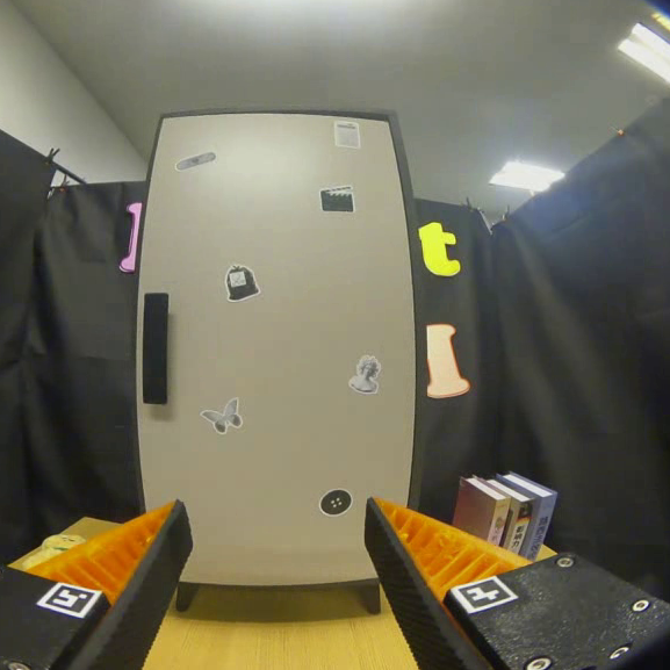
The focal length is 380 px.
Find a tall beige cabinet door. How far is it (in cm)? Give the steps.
Position in the image: (273, 354)
Edges: (137, 348), (417, 348)
Span in pixels = 417 - 137 = 280 px
Physical span ~ 34.9 cm
Distance from the camera = focal length * physical span / span in pixels = 380 * 34.9 / 280 = 47.4 cm
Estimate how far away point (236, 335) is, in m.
0.459
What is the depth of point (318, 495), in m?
0.442
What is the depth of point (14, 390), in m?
0.901
